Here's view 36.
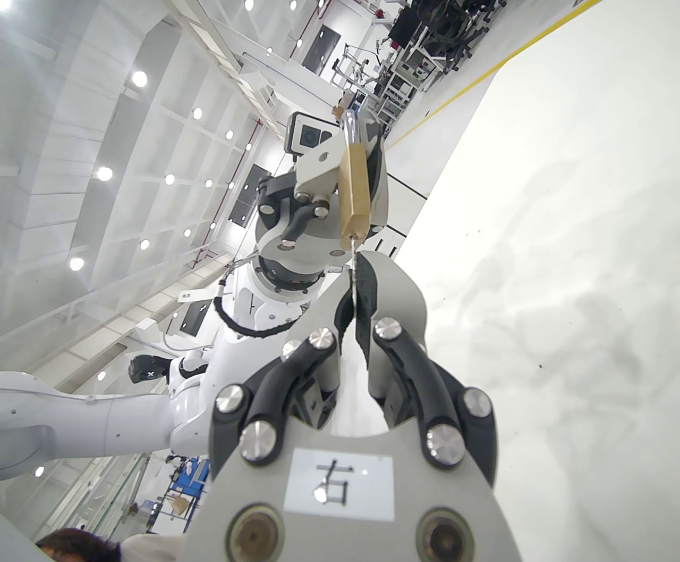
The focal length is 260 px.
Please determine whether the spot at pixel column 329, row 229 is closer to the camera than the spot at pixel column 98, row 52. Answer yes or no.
Yes
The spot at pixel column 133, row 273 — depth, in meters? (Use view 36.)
4.77 meters
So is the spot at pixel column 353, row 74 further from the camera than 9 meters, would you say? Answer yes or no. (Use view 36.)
No
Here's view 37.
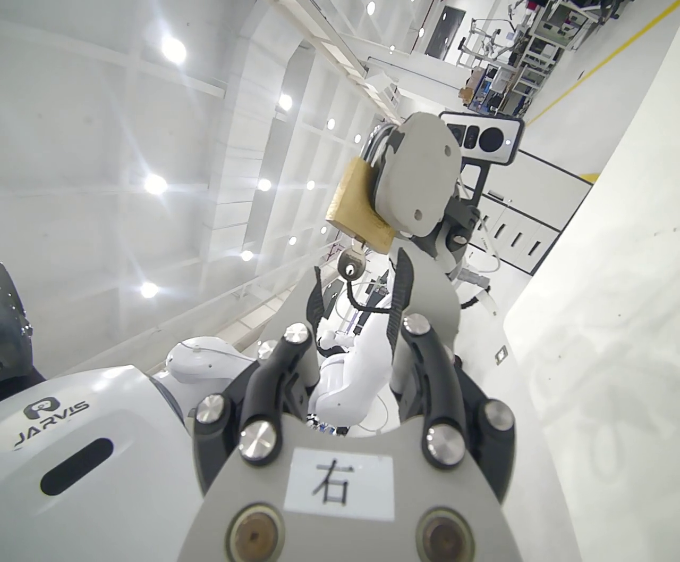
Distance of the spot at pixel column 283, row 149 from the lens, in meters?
4.58 meters
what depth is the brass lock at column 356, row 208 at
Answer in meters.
0.12 meters
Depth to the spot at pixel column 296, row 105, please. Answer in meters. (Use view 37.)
4.41 meters
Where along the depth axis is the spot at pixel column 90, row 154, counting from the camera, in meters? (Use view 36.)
3.02 meters
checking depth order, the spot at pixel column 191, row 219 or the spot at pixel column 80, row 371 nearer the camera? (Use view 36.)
The spot at pixel column 80, row 371
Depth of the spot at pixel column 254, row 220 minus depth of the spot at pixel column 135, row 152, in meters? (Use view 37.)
2.05 meters
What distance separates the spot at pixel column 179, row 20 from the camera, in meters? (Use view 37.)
2.58 meters
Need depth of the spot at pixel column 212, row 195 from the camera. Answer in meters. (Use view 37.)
3.93 meters
